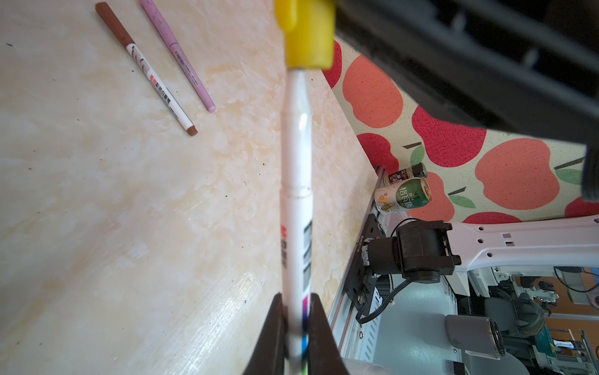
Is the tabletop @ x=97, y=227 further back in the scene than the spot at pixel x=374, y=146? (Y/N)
N.
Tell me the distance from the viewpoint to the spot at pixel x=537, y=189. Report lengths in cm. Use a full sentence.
From the look of it, the spot at pixel x=537, y=189 is 49.7 centimetres from the camera.
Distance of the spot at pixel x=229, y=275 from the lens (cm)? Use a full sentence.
The z-distance from the camera to the spot at pixel x=229, y=275 is 22.7 centimetres.
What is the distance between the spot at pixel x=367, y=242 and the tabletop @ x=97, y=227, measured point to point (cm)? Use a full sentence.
Measured in 3D, the distance from the spot at pixel x=367, y=242 to the tabletop @ x=97, y=227 is 39.8 centimetres.
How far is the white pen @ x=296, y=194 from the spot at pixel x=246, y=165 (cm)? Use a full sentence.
The 3D distance between the white pen @ x=296, y=194 and the spot at pixel x=246, y=165 comes to 23.6 centimetres.
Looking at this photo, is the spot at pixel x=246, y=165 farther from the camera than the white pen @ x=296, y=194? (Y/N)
Y.
